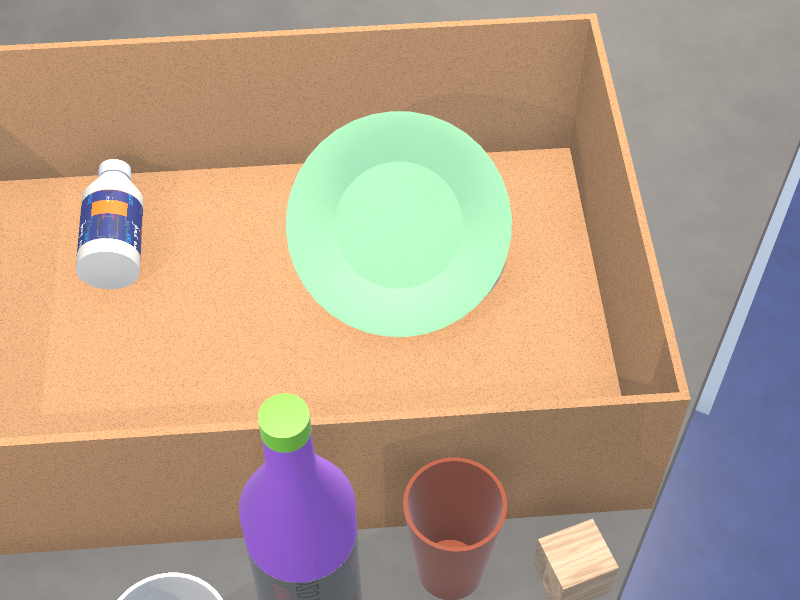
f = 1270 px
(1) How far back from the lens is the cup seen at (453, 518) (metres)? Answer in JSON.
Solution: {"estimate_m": 0.987}
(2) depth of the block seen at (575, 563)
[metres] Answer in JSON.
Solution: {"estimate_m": 0.956}
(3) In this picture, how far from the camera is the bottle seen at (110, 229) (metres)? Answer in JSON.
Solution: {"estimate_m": 1.127}
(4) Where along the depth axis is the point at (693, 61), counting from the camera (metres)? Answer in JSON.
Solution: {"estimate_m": 1.332}
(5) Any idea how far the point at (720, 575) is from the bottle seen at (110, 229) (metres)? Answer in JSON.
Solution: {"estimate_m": 1.227}
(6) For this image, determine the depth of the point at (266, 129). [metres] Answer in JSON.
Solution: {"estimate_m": 1.204}
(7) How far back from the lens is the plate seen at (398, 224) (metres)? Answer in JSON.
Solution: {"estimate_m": 1.125}
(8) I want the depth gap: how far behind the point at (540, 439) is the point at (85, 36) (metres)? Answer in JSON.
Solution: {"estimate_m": 0.433}
